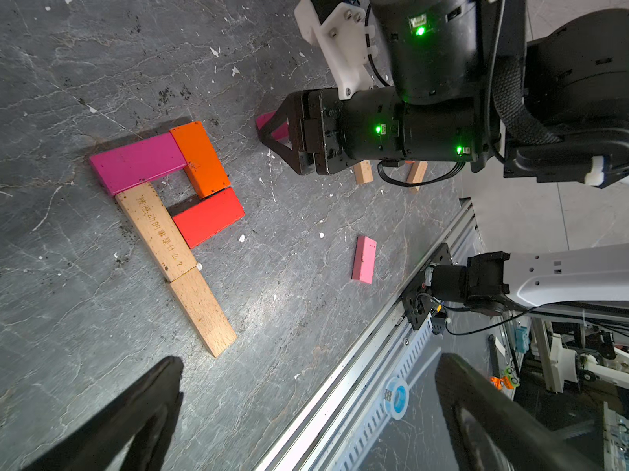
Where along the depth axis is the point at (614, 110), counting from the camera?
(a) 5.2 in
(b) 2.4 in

a

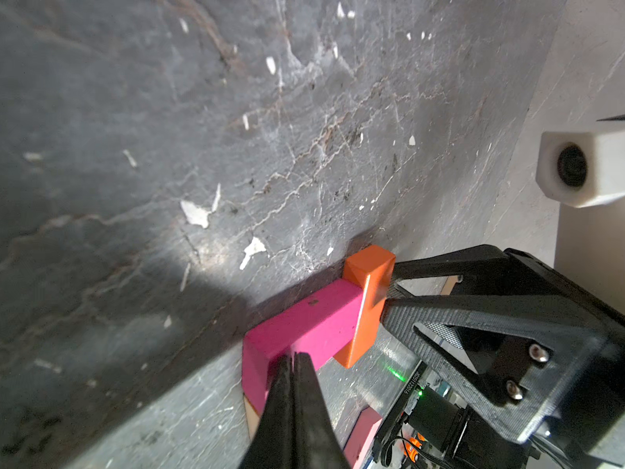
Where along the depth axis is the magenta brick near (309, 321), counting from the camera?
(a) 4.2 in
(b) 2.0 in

a

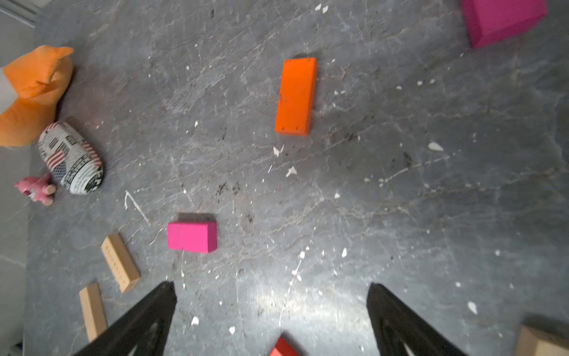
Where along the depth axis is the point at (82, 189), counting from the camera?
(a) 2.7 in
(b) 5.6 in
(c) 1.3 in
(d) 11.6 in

d

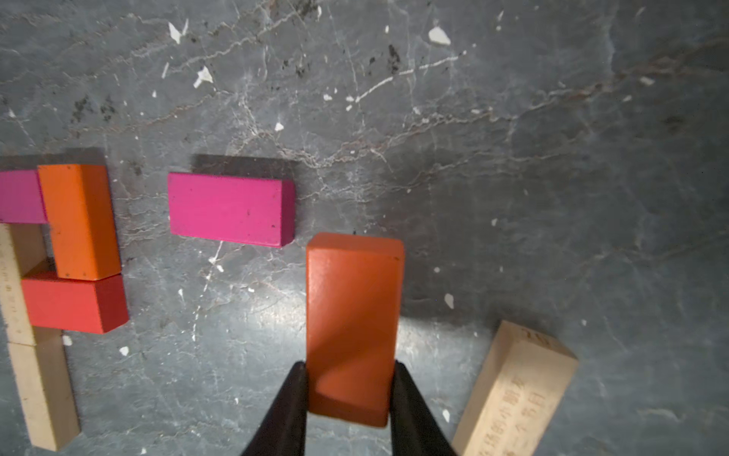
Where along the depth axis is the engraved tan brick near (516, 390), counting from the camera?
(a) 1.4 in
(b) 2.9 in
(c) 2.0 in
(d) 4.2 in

d

